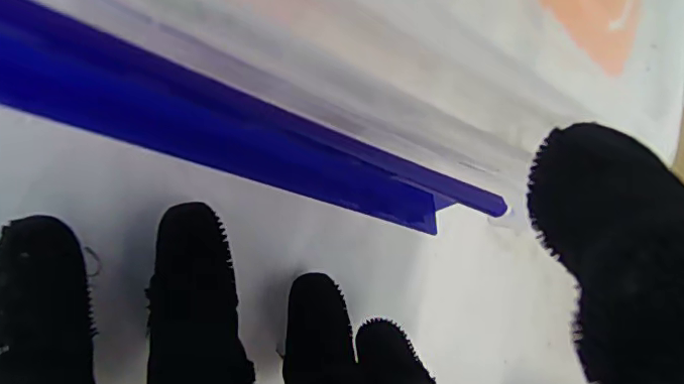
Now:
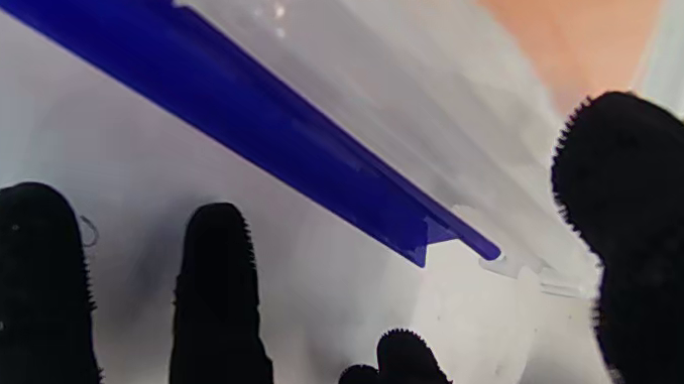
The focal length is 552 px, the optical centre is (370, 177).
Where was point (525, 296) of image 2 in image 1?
[484, 325]
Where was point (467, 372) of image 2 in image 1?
out of view
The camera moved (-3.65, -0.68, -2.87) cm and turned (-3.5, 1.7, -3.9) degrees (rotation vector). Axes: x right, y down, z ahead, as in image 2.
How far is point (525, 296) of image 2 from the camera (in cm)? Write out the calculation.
In image 1: (484, 325)
Lens distortion: small
With the camera's turn undone = (484, 325) rotated by (3.5, -1.7, 3.9) degrees = (457, 295)
Disparity in x = 457 - 525 = -68 px
Pixels from centre = 457 - 370 = 87 px
Depth = (focal length * move right - pixels from centre * move ahead) / disparity = (552 * (-3.65) - 87 * (-2.87)) / (-68) = (-2014.8 - (-249.69)) / (-68) = -1765.11 / (-68) = 26.0 cm
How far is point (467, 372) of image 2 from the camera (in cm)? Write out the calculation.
In image 1: out of view, so can't triangulate
Depth by eye ~ 23.4 cm
